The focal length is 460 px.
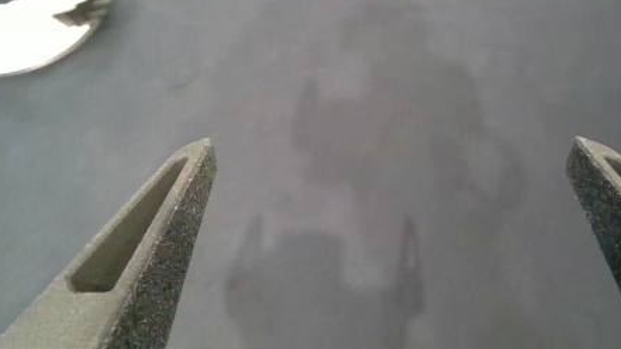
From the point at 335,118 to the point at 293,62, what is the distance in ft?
0.164

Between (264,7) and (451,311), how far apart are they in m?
0.252

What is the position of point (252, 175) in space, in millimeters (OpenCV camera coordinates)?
(-39, 0, 317)

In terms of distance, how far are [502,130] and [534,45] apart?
71 millimetres

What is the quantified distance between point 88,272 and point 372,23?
0.289m

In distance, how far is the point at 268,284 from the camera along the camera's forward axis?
311mm

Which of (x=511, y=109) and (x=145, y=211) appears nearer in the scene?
(x=145, y=211)

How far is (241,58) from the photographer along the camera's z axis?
0.325 m

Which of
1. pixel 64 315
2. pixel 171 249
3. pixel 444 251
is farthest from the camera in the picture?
pixel 444 251

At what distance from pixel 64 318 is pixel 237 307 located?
244 mm

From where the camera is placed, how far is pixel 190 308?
308 millimetres

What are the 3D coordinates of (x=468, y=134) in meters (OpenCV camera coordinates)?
(0.115, -0.029, 0.323)

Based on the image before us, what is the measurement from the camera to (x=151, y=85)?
1.056 ft

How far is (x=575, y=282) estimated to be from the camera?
31.4 centimetres

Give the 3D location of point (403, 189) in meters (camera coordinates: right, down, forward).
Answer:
(0.066, 0.010, 0.318)

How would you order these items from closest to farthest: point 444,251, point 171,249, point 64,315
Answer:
point 64,315 < point 171,249 < point 444,251

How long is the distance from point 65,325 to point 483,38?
0.331 m

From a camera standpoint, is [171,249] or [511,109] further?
[511,109]

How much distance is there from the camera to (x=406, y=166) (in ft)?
1.049

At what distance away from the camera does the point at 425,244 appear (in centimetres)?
31.5

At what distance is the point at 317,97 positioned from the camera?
1.061 feet

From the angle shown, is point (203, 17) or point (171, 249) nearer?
point (171, 249)

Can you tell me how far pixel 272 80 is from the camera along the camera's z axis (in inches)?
12.75
